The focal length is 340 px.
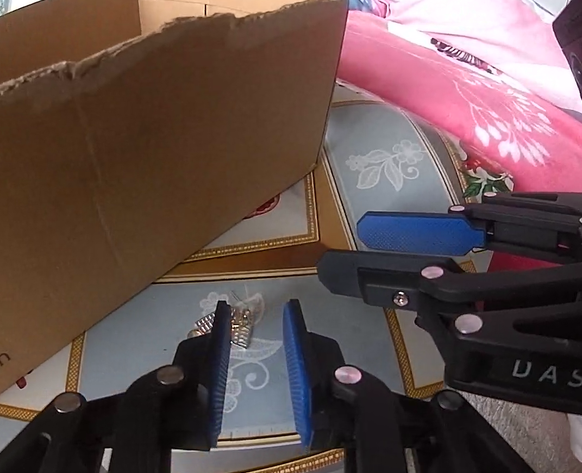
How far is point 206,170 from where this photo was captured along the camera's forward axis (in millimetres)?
130

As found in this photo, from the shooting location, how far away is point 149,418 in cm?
5.9

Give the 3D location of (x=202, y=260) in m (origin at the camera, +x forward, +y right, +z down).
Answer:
(0.159, -0.043, 0.012)

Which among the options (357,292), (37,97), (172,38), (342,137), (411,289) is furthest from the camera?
(342,137)

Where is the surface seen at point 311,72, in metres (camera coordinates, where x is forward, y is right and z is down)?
(0.145, 0.011, -0.078)

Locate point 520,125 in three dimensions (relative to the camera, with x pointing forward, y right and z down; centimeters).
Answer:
(26.2, 23.2, -10.7)

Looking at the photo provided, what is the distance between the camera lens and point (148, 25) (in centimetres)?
23.5

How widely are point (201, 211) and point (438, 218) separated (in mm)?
104

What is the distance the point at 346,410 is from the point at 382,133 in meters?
0.203

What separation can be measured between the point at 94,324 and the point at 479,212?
0.178m

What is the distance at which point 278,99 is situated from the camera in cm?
13.9

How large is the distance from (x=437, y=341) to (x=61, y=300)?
12.8 centimetres

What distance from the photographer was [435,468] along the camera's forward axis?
0.182ft

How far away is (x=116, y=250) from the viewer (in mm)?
113

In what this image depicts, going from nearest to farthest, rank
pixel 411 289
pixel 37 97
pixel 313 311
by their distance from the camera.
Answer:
pixel 37 97 < pixel 411 289 < pixel 313 311

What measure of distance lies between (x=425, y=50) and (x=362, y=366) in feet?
1.395

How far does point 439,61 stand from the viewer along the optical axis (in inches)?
13.39

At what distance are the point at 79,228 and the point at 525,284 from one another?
135 mm

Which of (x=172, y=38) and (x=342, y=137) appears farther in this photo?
(x=342, y=137)

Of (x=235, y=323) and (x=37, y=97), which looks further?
(x=235, y=323)

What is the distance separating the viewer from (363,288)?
0.379 ft

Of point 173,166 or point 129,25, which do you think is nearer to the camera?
point 173,166

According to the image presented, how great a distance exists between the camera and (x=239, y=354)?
0.131m
